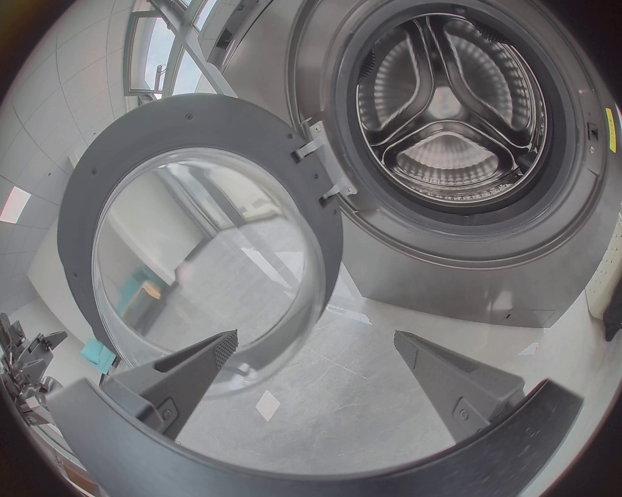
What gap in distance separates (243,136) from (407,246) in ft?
1.044

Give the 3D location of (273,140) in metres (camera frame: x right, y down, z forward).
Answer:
(-0.051, -0.144, 0.199)

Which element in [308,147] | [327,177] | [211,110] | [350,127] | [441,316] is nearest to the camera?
[211,110]

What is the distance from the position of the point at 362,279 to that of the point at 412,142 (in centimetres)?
41.9

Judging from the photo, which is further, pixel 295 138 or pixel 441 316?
pixel 441 316

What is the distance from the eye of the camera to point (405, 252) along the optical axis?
302 millimetres

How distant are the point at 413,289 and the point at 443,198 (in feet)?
0.745

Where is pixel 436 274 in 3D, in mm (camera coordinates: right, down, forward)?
(254, 52, 291)

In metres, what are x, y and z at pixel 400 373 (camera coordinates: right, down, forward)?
(0.230, 0.323, 0.341)

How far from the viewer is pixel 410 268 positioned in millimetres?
324

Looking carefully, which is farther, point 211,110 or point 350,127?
point 350,127

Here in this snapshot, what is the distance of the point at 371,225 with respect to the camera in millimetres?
306

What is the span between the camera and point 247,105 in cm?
16.8

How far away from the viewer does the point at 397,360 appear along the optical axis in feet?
1.215

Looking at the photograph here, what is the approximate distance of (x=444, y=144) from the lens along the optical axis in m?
0.321

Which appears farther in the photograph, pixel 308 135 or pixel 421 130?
pixel 421 130

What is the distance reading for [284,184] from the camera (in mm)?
221

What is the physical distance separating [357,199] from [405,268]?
0.605 feet

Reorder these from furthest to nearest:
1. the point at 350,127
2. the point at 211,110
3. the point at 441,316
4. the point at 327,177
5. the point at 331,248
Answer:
the point at 441,316 > the point at 331,248 > the point at 327,177 > the point at 350,127 > the point at 211,110

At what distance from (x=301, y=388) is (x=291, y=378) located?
0.187 feet

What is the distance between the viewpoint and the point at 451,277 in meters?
0.271

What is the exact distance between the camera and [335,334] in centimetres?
52.9

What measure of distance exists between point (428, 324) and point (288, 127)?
0.560 metres
